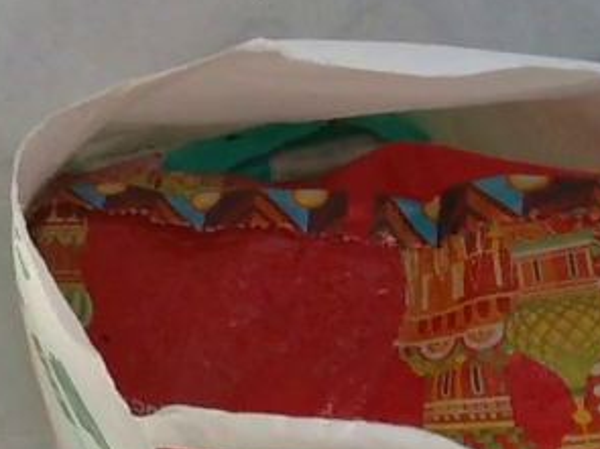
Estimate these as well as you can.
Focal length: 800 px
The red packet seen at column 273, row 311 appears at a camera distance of 20 centimeters.
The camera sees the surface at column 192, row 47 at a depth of 37 centimeters.
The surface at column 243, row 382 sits 20 centimeters from the camera.
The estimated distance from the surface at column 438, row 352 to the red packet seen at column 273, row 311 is 4 centimeters.
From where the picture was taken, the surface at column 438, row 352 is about 19 centimeters away.
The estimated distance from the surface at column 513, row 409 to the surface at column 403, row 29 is 28 centimeters.
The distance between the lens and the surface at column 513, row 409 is 18 centimeters.
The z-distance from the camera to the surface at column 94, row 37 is 34 centimeters.
